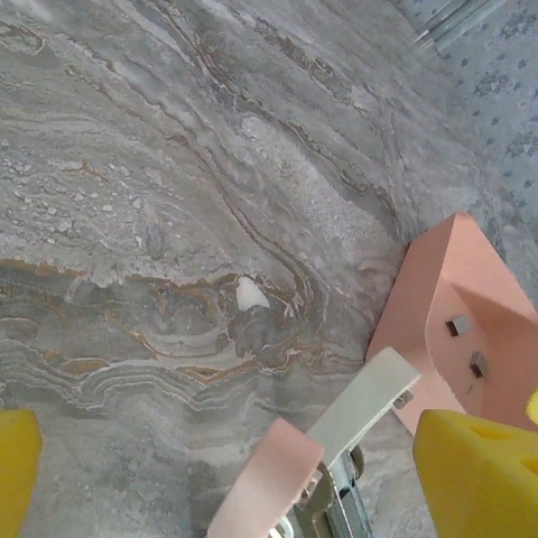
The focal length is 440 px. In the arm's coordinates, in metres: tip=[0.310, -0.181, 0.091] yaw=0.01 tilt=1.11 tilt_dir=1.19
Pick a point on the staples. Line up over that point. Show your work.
Staples: pixel (458, 326)
Where the gripper would land: (88, 468)
Error right in the picture ≈ 0.280 m
Error up in the picture ≈ 0.119 m
Picture right, in the arm's axes = (cos(yaw), sin(yaw)) = (cos(0.01), sin(0.01)) = (1.000, 0.010)
Picture up, in the arm's axes = (-sin(yaw), cos(yaw)) = (-0.010, 1.000)
Move = error right · picture right + error up · picture up = 0.280 · (1.000, 0.010) + 0.119 · (-0.010, 1.000) = (0.279, 0.122) m
Target = tip + move = (0.310, -0.181) + (0.279, 0.122) = (0.589, -0.059) m
Length of the move = √(0.279² + 0.122²) = 0.305 m
Lined up to begin with (within 0.02 m)? 0.305 ≥ 0.02, so no
